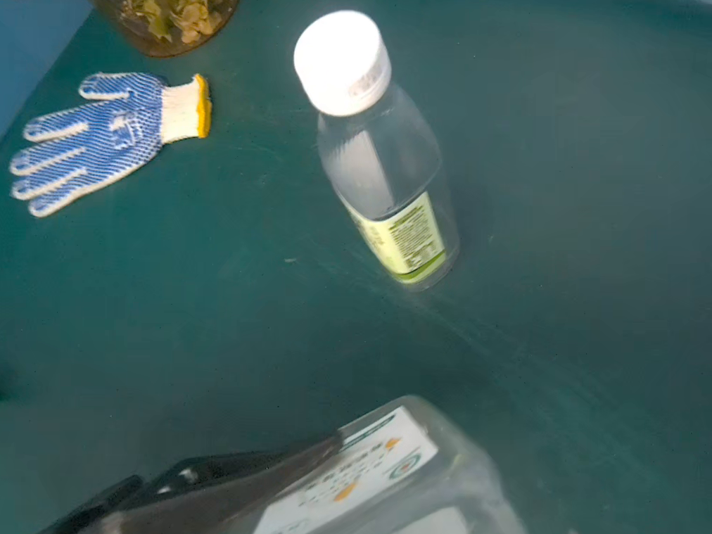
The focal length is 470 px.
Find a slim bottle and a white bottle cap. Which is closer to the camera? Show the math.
Slim bottle: pixel (375, 137), depth ≈ 23.7 cm
White bottle cap: pixel (342, 64), depth ≈ 20.3 cm
Comparison: 20.3 < 23.7
Answer: white bottle cap
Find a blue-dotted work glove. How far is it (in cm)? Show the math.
Pixel: (98, 140)
Edge pixels: (13, 173), (202, 78)
Size in pixels = √((202 - 13)² + (173 - 78)²) = 212 px
True size ≈ 22.5 cm
Depth = focal length × true size / size in pixels = 470 × 22.5 / 212 = 49.9 cm
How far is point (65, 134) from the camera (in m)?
0.508
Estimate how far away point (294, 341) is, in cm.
38.7
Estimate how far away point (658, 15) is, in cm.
42.7
